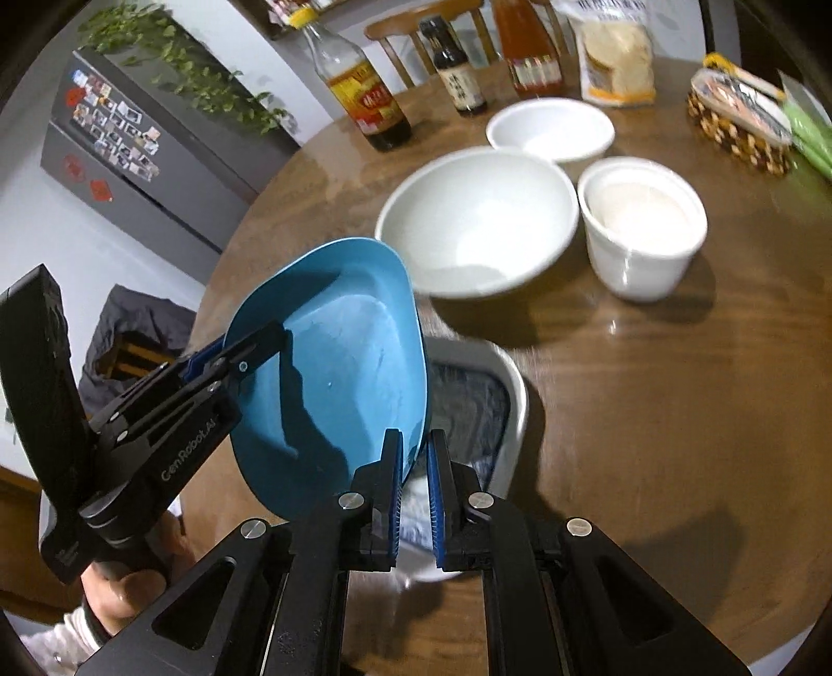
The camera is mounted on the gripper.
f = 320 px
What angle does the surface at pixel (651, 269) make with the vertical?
8 deg
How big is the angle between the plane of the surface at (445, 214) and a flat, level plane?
48 deg
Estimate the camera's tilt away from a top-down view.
36 deg
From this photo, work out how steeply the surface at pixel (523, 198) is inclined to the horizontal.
51 deg
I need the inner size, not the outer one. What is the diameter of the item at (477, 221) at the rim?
5 in
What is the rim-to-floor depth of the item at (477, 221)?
2 in
